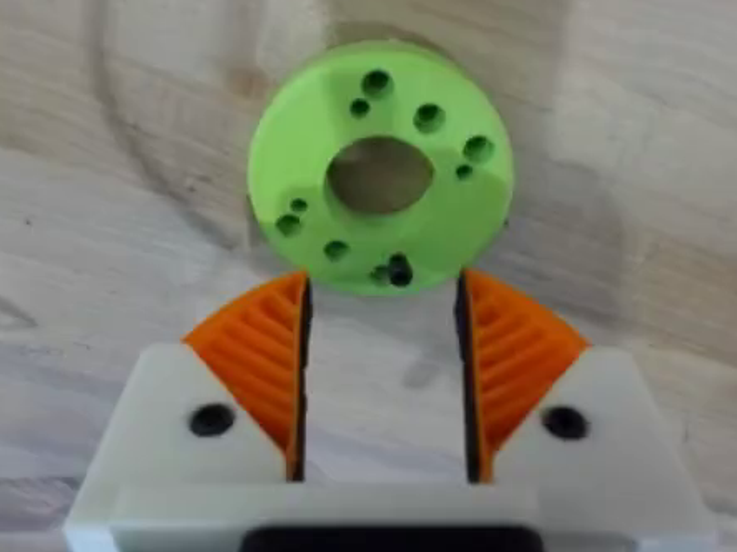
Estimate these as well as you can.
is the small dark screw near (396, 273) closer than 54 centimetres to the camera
yes

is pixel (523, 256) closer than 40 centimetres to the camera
yes

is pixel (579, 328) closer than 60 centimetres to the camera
yes

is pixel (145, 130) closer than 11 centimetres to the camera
no

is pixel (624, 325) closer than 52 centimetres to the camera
yes

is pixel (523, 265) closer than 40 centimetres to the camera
yes

